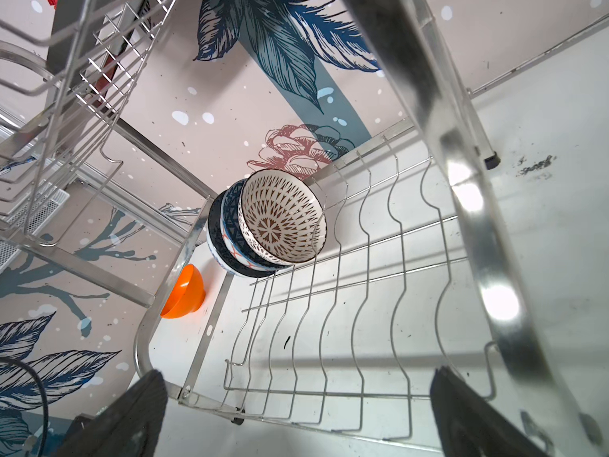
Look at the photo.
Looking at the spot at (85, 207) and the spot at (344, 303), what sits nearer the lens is the spot at (344, 303).
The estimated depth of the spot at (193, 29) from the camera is 41 cm.
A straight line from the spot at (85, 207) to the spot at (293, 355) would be 68 cm long.
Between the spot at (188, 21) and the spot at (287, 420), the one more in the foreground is the spot at (287, 420).
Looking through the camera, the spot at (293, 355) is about 32 cm away.
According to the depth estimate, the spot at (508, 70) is 36 cm from the camera.
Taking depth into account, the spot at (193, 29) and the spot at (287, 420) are 51 cm apart.
